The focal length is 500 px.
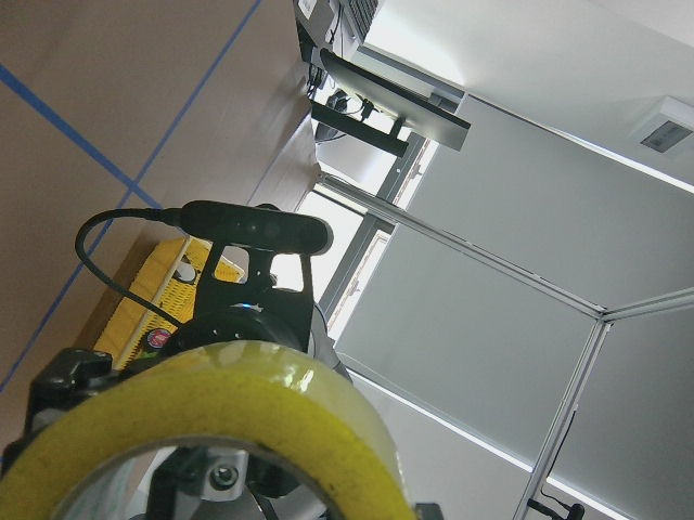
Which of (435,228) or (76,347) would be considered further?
(435,228)

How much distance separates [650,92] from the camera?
2.333m

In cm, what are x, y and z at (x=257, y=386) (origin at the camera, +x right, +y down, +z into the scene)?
(-2.1, 2.9, 11.9)

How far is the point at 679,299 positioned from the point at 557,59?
166.1 centimetres

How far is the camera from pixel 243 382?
0.119 meters

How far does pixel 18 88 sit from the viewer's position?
16.77 inches

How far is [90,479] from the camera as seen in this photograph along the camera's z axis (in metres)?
0.116

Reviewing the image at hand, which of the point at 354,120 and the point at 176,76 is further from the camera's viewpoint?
the point at 354,120

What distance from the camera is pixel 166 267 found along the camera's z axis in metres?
0.735

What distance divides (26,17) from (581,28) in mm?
2330

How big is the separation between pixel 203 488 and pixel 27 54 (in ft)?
1.372

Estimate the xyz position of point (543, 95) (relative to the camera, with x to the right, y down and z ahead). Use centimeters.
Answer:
(105.7, -89.5, 270.4)

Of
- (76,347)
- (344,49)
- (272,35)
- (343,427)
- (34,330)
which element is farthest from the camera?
(344,49)

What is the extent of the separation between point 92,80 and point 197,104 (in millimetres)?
208

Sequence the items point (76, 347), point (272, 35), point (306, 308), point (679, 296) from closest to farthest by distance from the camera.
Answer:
1. point (306, 308)
2. point (76, 347)
3. point (272, 35)
4. point (679, 296)

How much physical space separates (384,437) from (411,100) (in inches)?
35.01

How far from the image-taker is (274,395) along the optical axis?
4.66 inches

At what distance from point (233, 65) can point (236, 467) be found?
68.4 centimetres

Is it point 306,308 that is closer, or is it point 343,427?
point 343,427

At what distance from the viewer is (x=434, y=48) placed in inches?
108.53

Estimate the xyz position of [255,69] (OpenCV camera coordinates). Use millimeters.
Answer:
(-148, -310, 811)

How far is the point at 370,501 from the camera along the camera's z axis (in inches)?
4.56

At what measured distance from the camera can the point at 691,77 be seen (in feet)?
7.041
